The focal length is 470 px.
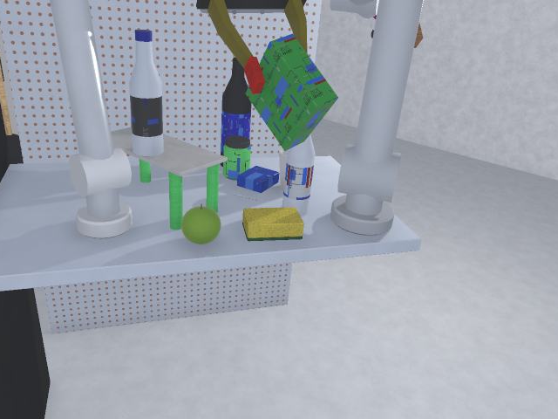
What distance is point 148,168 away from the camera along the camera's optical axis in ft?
3.683

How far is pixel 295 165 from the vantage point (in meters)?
0.991

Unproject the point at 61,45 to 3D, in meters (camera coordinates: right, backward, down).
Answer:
(-0.364, -0.790, -0.273)

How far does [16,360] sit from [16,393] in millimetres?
72

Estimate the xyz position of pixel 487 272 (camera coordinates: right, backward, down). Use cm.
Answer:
(103.0, -231.4, 31.2)

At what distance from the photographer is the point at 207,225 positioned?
2.838ft

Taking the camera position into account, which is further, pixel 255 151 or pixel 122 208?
pixel 255 151

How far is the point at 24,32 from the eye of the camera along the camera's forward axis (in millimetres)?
1259

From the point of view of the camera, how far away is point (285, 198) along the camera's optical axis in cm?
103.7

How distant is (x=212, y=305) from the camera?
72.78 inches

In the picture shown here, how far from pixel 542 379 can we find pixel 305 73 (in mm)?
1724

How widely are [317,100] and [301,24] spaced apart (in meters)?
0.124

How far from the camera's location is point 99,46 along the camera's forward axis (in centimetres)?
132.6

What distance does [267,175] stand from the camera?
1.162 metres

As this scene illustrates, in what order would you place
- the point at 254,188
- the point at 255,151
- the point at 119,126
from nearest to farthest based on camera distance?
the point at 254,188 → the point at 119,126 → the point at 255,151

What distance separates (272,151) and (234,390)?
80.4 centimetres

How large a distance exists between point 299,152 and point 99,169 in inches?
15.37

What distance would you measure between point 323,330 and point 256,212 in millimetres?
1012

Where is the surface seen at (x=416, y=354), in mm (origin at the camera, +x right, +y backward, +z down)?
(512, -1752, 542)

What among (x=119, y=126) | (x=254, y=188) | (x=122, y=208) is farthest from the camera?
(x=119, y=126)

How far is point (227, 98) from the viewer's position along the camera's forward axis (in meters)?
1.180
